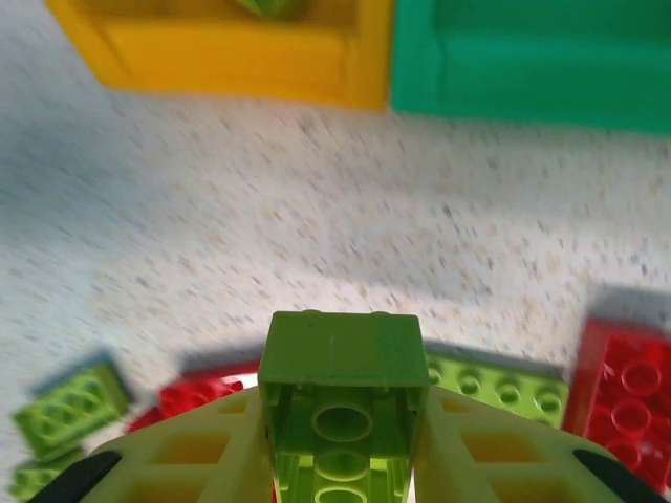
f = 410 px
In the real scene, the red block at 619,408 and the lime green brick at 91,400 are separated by 9.7 in, point to point.
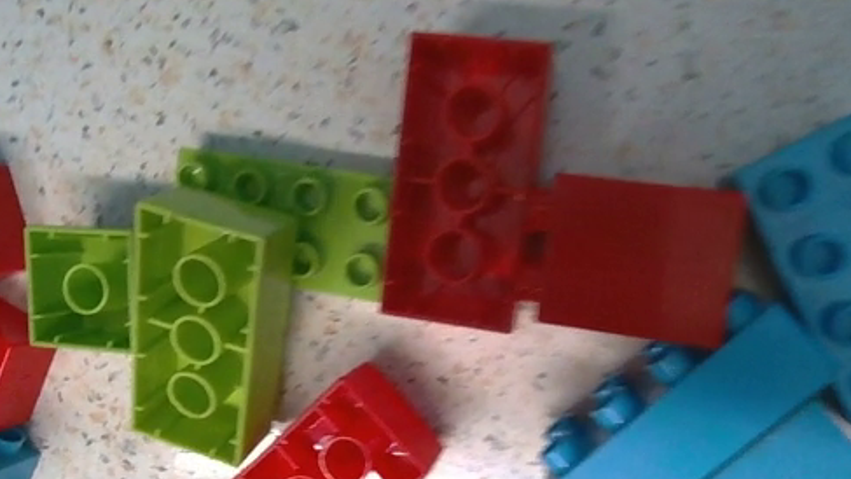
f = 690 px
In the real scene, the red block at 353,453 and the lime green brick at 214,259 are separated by 2.3 in, point to point.
